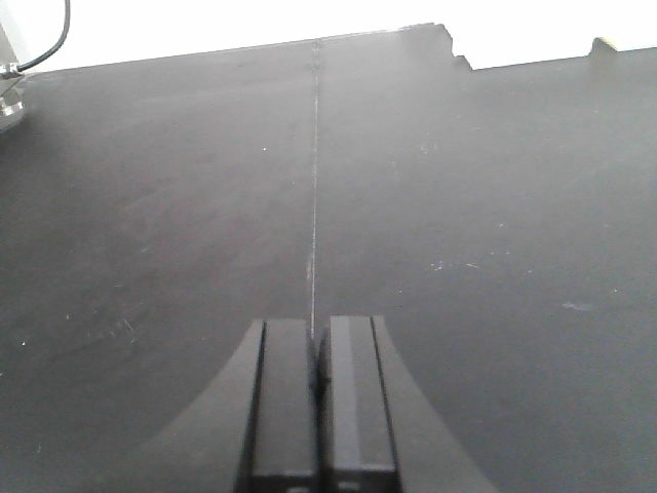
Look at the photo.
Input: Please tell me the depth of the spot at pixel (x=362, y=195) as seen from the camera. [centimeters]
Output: 40.3 cm.
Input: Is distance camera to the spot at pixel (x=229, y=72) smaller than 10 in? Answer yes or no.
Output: No.
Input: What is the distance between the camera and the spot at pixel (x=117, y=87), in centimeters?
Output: 68.4 cm.
